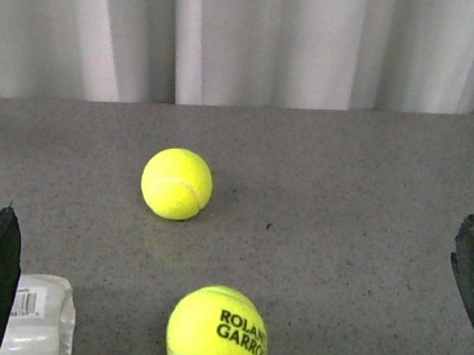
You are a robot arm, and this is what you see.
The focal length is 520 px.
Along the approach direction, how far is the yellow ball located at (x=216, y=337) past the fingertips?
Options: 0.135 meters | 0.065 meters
0.135 meters
